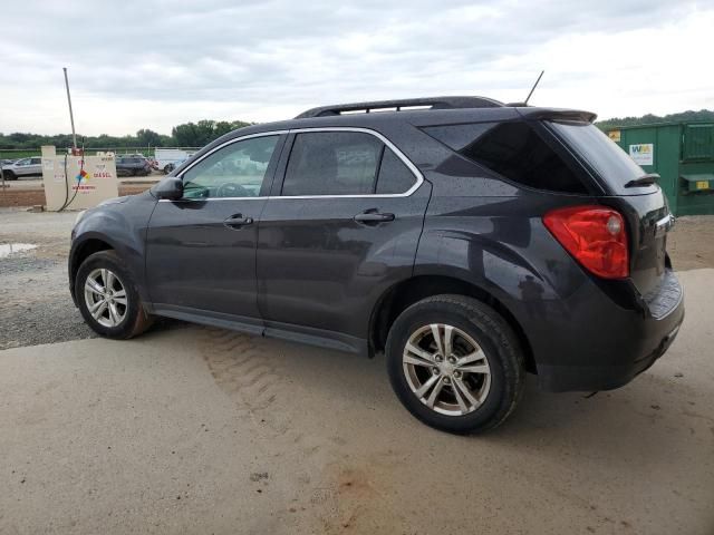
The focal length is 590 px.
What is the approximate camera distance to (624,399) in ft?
12.4

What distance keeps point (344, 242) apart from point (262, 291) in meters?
0.77

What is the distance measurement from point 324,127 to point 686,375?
9.89 ft

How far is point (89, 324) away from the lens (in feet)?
16.4

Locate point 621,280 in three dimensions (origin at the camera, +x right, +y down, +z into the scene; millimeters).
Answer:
(1277, 62, 2863)

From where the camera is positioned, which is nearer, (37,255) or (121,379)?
(121,379)

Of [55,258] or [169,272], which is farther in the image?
[55,258]

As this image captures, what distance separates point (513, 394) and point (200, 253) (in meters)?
2.37

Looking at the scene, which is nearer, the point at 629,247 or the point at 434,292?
the point at 629,247

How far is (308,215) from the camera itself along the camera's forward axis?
3686 millimetres

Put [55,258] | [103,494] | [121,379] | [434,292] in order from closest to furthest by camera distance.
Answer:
[103,494], [434,292], [121,379], [55,258]

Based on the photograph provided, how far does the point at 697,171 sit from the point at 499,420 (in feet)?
34.4

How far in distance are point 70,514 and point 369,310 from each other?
181cm

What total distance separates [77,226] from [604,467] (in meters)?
4.40

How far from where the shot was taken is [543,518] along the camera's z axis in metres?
2.61

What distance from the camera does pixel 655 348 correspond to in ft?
9.98

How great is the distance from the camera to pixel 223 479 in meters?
2.92

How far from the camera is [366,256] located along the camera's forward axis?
3.44 meters

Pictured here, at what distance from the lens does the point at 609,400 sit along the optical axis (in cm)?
378

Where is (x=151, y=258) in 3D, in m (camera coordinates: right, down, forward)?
(-1.57, -0.07, 4.52)

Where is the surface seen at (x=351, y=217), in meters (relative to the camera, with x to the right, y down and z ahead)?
(-0.03, -0.29, 3.48)

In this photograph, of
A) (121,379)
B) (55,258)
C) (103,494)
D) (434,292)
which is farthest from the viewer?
(55,258)

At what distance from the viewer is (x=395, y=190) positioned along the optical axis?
3404 millimetres
